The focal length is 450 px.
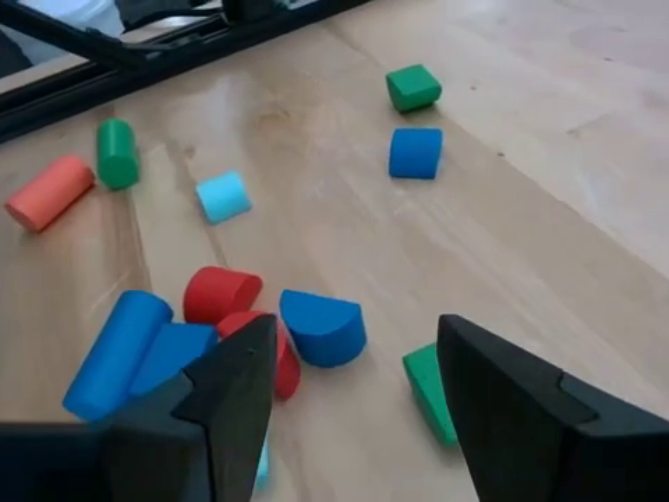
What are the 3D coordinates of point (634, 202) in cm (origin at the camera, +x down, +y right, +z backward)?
(-2.6, 16.4, -25.4)

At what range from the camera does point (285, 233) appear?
11.13 inches

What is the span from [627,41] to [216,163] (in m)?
0.336

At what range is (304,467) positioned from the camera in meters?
0.188

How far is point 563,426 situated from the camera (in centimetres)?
6.2

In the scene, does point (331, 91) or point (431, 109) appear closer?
point (431, 109)

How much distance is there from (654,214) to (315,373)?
0.197 meters

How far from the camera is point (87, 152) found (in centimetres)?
39.5

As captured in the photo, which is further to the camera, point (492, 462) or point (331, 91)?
point (331, 91)

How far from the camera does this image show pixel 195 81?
45.2 cm

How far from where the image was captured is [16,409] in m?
0.228

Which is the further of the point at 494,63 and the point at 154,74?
the point at 154,74

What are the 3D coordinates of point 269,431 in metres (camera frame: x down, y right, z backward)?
(0.080, -0.029, -0.200)

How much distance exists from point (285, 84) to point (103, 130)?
6.38 inches

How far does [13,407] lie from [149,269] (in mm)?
103

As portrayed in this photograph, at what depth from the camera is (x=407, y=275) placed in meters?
0.246

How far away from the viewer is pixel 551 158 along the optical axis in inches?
11.36
